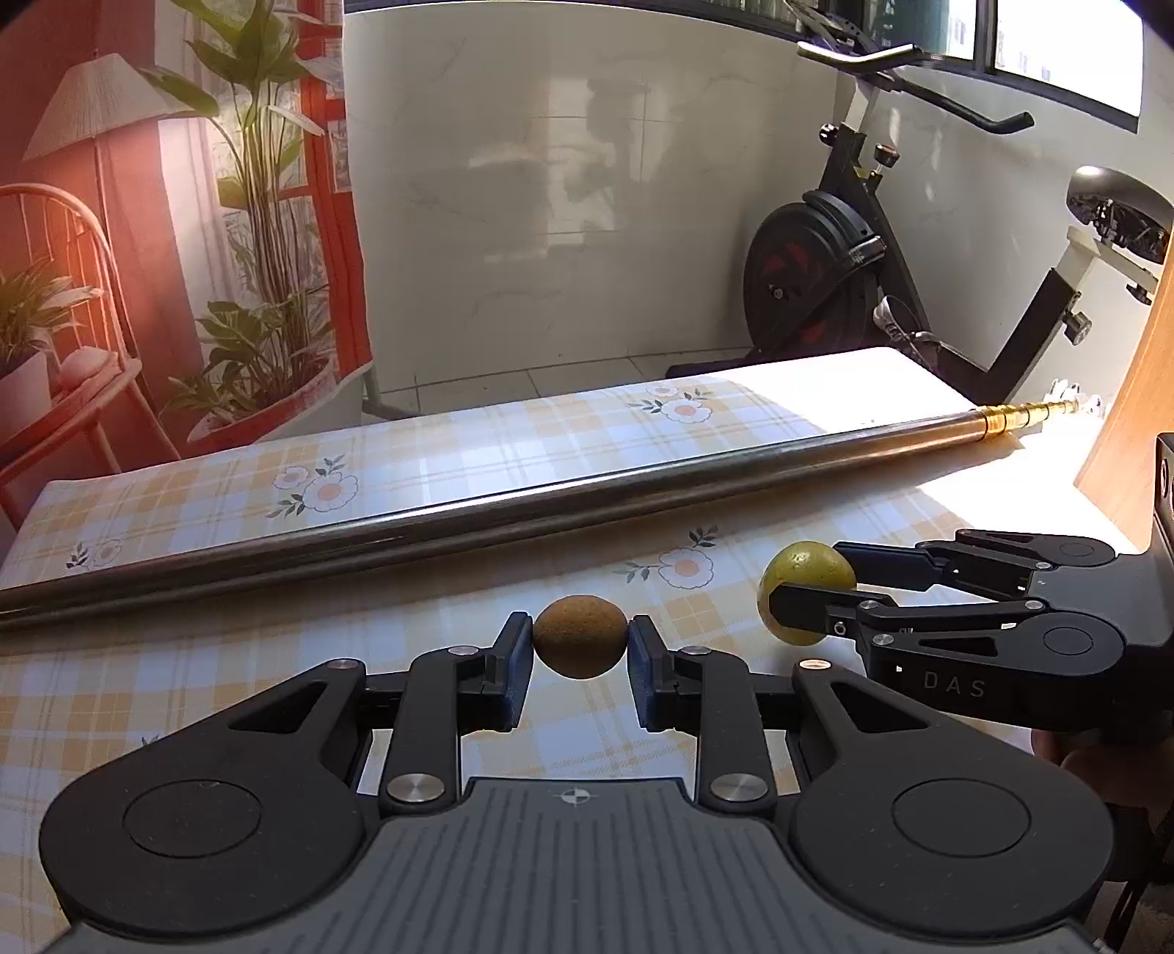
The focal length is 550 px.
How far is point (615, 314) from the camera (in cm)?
145.2
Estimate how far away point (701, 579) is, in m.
0.29
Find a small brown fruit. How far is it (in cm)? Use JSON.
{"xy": [580, 634], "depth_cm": 14.5}
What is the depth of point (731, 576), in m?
0.29
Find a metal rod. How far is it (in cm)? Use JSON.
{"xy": [569, 505], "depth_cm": 29.9}
